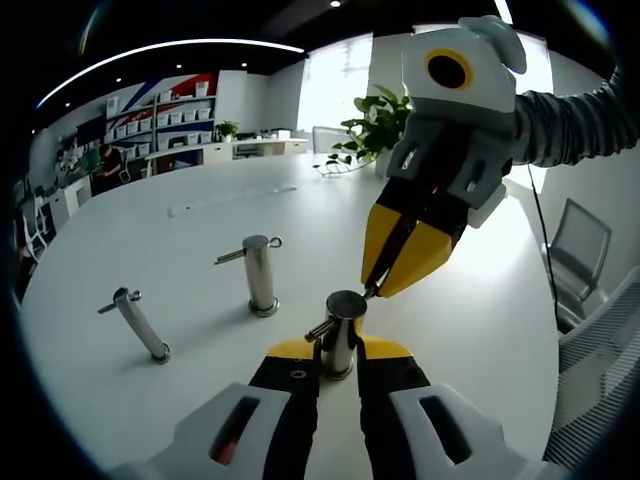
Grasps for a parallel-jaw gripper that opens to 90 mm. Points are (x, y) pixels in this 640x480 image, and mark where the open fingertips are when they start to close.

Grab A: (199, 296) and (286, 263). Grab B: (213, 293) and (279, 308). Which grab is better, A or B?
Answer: A

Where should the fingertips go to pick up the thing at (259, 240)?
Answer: [[233, 267], [291, 280]]

